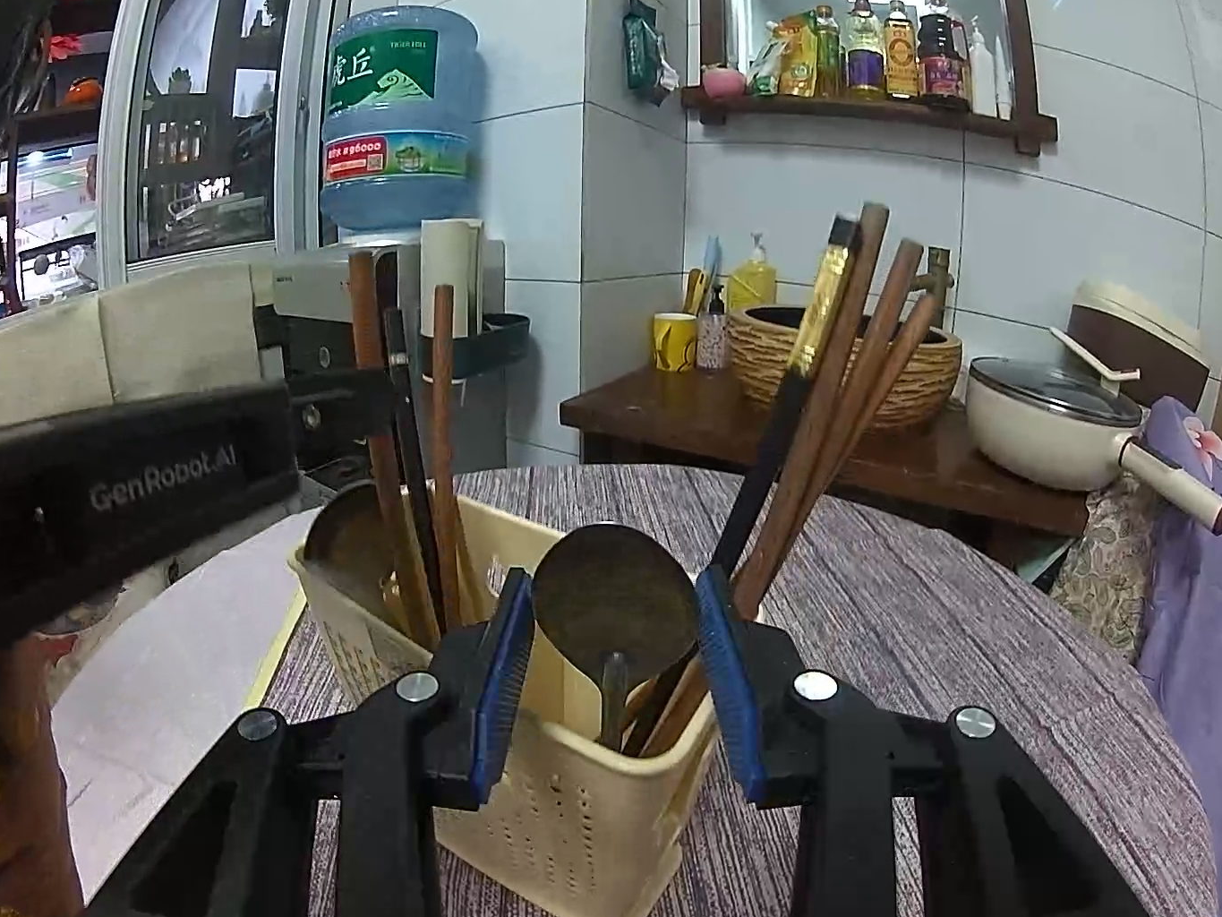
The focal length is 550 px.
What would you say the width of the dull metal spoon bowl near (x=614, y=606) is? (in mm) Leave out the unit.
39
